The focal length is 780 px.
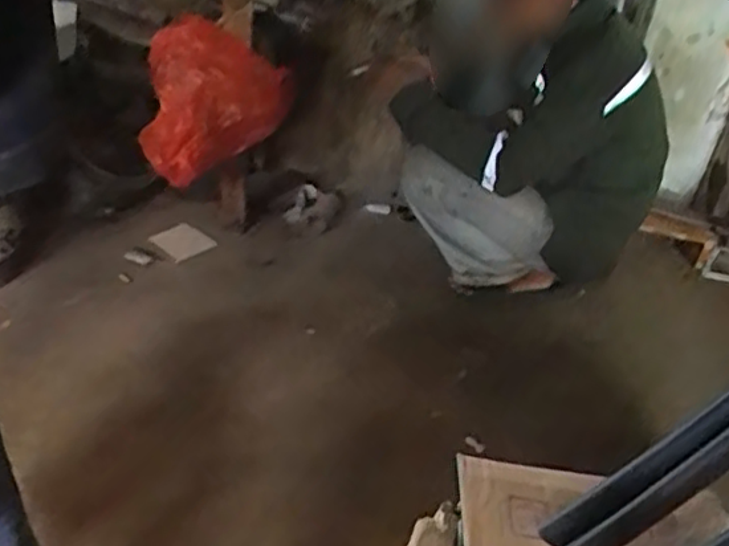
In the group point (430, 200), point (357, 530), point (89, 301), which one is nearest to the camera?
point (357, 530)

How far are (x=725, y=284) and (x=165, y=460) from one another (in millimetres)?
1459

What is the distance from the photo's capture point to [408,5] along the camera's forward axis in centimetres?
197.3

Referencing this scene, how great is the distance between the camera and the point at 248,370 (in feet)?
5.533

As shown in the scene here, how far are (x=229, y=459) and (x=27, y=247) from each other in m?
0.790

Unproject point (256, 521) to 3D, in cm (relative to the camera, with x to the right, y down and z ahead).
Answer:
(-18.8, 43.2, 135.2)

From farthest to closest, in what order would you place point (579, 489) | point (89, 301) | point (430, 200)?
point (89, 301) → point (430, 200) → point (579, 489)

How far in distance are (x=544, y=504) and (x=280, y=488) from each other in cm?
65.3

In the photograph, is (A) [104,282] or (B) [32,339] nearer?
(B) [32,339]

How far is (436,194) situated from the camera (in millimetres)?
1536

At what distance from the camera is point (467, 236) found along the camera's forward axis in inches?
62.60

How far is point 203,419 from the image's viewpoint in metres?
1.573

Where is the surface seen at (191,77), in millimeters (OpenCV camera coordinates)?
(-367, -414, 1656)

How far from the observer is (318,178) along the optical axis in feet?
7.345

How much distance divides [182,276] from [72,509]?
667 mm

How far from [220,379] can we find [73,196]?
672 mm

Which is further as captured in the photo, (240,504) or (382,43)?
(382,43)

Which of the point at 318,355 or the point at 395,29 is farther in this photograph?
the point at 395,29

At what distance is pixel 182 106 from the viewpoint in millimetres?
1681

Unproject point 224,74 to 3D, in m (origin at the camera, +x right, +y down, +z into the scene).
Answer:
(-0.293, -0.416, 1.639)

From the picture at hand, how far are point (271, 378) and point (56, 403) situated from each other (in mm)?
429

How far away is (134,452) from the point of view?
4.918 ft

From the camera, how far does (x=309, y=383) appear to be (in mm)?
1649
